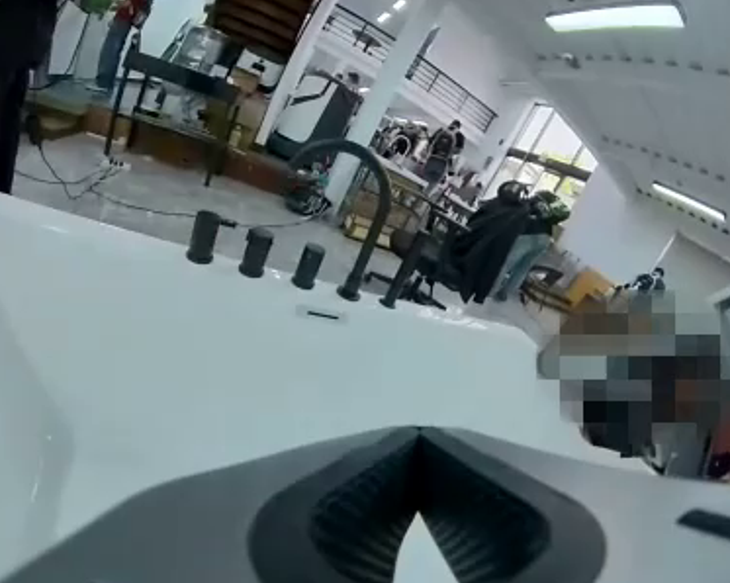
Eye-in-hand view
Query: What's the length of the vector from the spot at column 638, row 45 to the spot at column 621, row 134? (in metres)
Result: 1.857 m or so.
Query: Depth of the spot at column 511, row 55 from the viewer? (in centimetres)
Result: Around 240.3 cm.
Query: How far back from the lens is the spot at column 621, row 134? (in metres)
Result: About 2.695 m.
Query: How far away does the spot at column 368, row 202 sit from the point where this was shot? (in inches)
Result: Depth: 105.6 in.
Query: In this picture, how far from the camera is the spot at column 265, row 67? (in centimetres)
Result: Approximately 276.2 cm.
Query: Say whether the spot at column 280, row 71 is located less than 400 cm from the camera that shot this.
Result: Yes.
